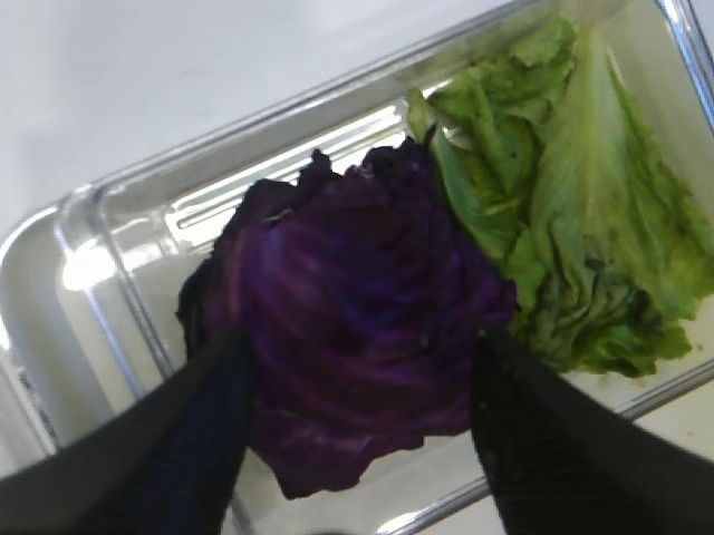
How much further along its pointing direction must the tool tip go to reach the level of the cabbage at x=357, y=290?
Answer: 47 mm
